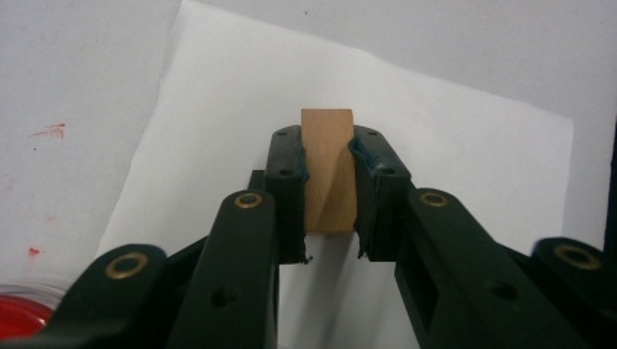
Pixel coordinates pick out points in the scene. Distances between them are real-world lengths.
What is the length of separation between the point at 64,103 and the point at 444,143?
14.2cm

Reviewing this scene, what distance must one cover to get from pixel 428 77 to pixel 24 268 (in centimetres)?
15.7

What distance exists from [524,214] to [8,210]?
0.587 feet

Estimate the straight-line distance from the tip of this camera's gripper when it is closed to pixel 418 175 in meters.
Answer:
0.034

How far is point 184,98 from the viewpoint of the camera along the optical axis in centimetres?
11.7

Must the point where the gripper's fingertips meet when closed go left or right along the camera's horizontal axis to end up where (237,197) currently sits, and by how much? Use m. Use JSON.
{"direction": "left", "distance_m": 0.022}

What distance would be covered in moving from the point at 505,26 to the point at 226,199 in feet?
0.418

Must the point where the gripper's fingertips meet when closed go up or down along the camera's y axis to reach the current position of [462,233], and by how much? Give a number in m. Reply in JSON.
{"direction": "down", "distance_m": 0.017}

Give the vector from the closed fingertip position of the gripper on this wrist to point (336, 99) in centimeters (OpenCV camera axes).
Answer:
(0.6, -2.3, 0.9)

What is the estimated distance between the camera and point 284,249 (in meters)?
0.084

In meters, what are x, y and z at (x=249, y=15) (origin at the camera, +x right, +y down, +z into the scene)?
(-0.024, -0.064, 0.126)

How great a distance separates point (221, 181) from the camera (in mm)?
111

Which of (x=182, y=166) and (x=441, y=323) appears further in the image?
(x=182, y=166)

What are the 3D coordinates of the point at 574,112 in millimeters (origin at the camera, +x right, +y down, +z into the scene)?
(99, -23, 117)

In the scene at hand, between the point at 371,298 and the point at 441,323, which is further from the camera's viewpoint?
the point at 371,298

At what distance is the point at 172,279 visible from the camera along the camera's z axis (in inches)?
2.56

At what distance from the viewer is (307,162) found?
3.92 inches

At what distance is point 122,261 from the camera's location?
0.200ft

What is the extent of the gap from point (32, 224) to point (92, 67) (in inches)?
2.41

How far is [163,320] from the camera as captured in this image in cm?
6.0

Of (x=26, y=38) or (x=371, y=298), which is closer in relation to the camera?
(x=371, y=298)

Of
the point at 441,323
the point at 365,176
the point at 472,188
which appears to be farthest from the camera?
the point at 472,188

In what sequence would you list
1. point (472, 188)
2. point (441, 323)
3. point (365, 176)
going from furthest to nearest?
point (472, 188), point (365, 176), point (441, 323)

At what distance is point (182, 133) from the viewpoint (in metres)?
0.114

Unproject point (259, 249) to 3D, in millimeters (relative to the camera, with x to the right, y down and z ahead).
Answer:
(-10, 15, 62)

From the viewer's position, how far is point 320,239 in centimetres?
9.8

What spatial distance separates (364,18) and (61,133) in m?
0.123
